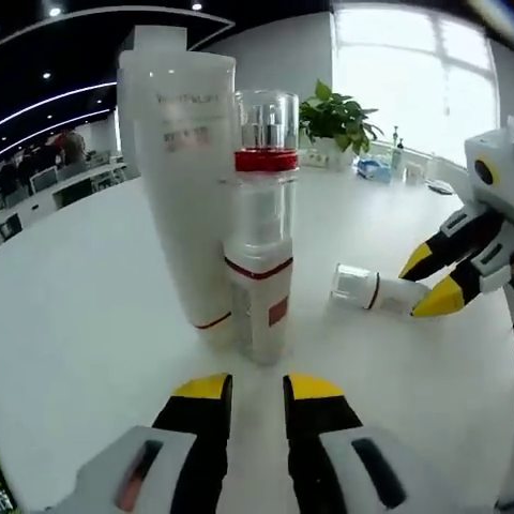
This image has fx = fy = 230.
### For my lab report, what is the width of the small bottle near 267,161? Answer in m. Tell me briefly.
0.027 metres or so.

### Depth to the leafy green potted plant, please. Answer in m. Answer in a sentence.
The leafy green potted plant sits about 0.709 metres away.

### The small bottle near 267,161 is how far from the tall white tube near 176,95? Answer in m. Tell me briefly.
roughly 0.063 metres

